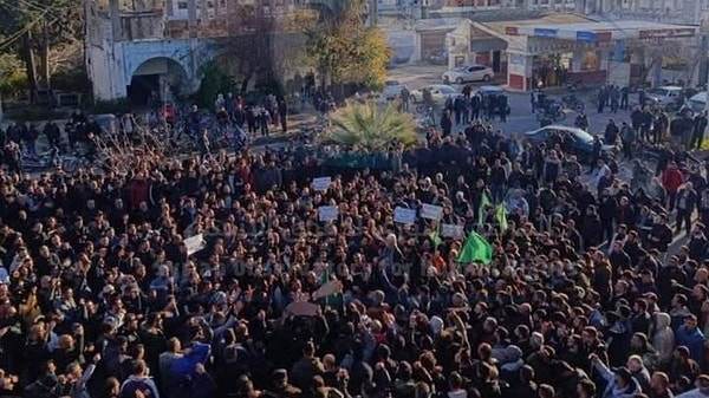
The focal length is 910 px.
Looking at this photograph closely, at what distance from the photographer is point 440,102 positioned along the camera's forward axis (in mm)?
36312

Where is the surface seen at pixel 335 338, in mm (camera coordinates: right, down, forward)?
(-229, 1640, 10680)

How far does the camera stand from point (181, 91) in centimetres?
3594

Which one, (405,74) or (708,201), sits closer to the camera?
(708,201)

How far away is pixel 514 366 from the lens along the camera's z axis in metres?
9.42

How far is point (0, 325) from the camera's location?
10867 mm

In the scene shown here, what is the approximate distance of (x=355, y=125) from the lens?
2312cm

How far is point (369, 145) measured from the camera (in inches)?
894

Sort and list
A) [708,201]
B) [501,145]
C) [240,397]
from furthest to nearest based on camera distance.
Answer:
[501,145]
[708,201]
[240,397]

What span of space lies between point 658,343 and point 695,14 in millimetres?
53228

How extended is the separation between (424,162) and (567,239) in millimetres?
6408

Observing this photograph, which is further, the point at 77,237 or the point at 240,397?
the point at 77,237

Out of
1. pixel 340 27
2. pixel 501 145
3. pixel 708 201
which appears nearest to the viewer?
pixel 708 201

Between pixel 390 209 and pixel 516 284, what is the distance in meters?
4.56

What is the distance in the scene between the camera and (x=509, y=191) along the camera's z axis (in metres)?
17.6

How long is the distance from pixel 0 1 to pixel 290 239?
82.5 feet

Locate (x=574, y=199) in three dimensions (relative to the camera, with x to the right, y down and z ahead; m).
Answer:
(4.09, 0.00, 16.84)

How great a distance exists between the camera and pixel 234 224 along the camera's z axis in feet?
48.6

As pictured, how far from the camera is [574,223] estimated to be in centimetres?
1574

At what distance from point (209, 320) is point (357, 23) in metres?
25.9

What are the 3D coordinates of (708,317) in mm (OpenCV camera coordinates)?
(4130, 1379, 10594)

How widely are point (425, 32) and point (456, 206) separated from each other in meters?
40.8
